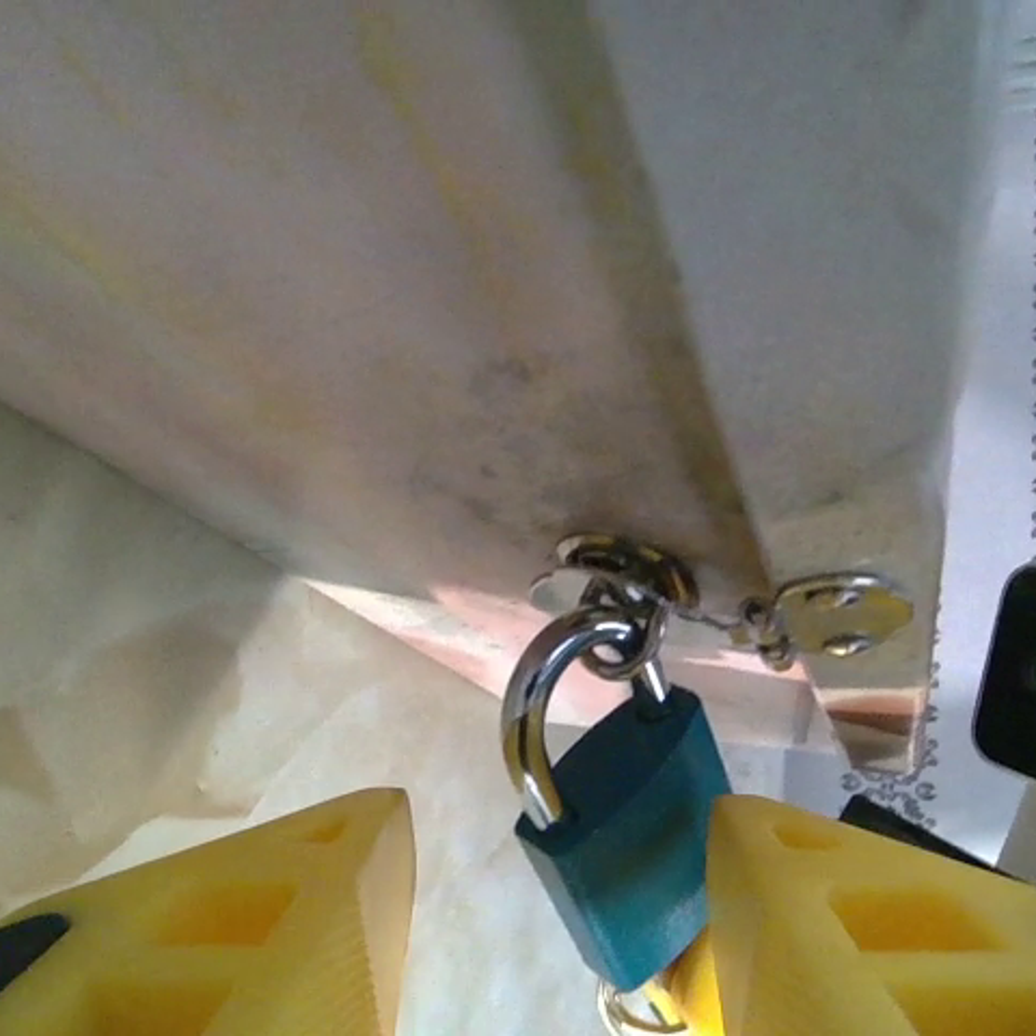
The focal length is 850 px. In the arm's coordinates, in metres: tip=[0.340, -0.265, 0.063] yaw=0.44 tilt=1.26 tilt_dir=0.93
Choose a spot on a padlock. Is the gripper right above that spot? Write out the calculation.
Padlock: at (622, 829)
Going straight down, the gripper lands at: (560, 835)
Error right in the picture ≈ -0.001 m
Error up in the picture ≈ 0.002 m
Picture right, in the arm's axes = (cos(yaw), sin(yaw)) = (cos(0.44), sin(0.44)) = (0.905, 0.426)
Picture up, in the arm's axes = (-sin(yaw), cos(yaw)) = (-0.426, 0.905)
Move = error right × picture right + error up × picture up = -0.001 × (0.905, 0.426) + 0.002 × (-0.426, 0.905) = (-0.002, 0.001) m
Target = tip + move = (0.340, -0.265) + (-0.002, 0.001) = (0.338, -0.264) m
Length of the move = √((-0.002)² + 0.001²) = 0.002 m
Lined up (within 0.02 m)? 0.002 < 0.02, so yes
